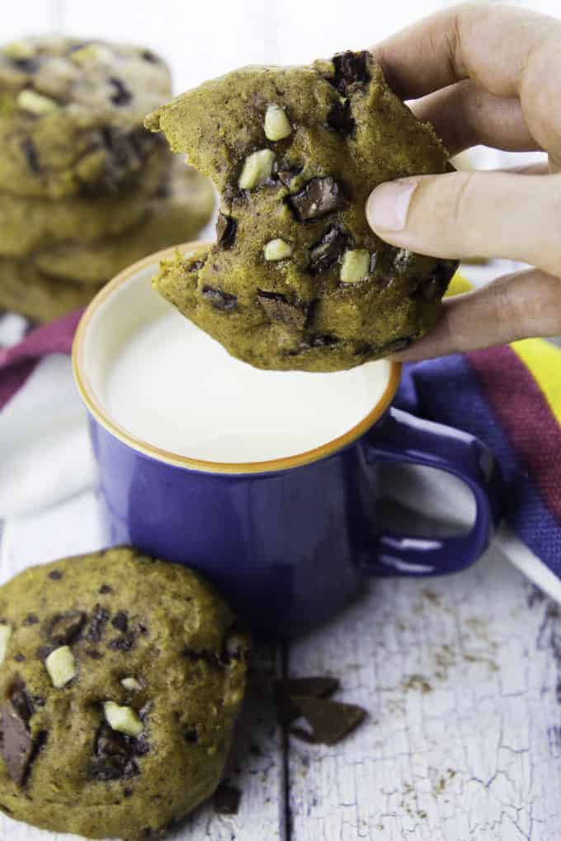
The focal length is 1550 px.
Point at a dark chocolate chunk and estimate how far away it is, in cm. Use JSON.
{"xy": [327, 719], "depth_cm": 40.4}
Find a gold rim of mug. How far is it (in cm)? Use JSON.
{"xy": [199, 462], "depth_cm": 37.6}
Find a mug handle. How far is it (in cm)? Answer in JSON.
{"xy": [445, 458], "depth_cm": 39.6}
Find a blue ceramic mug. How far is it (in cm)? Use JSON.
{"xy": [258, 463], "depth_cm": 37.6}
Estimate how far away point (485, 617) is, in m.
0.432
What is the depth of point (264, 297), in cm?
35.4
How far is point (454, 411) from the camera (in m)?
0.437
